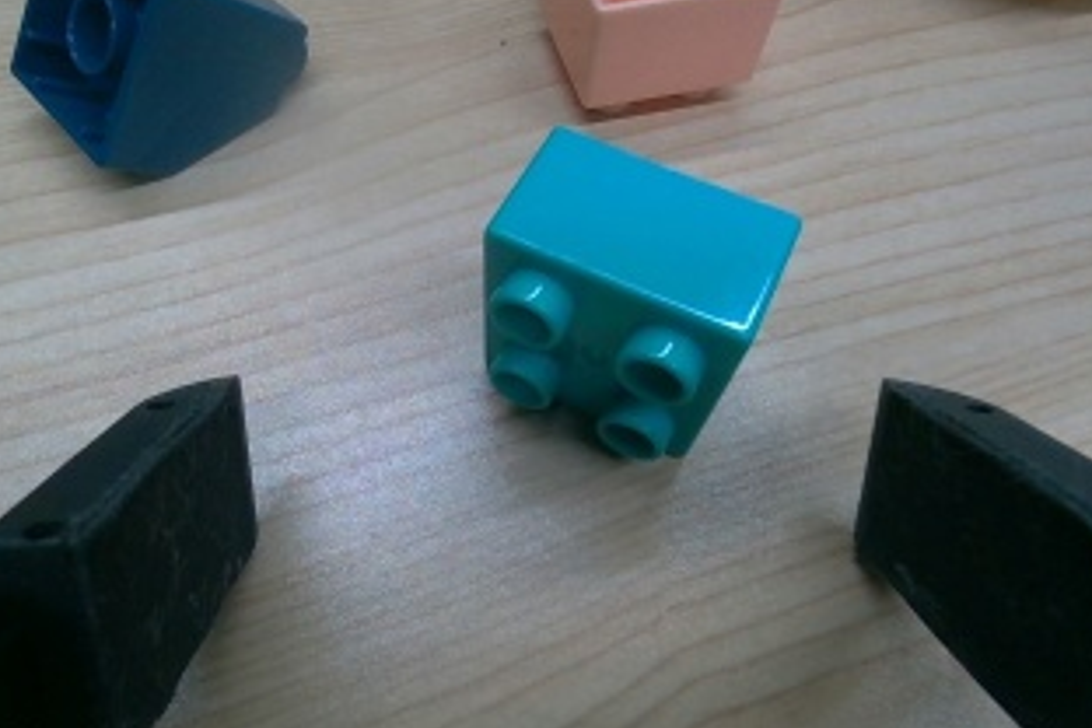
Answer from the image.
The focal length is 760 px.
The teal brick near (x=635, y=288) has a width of 3.1 cm.
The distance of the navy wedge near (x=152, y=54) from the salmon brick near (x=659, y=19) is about 7.9 cm.
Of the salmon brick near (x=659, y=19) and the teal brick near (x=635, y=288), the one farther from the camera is the salmon brick.
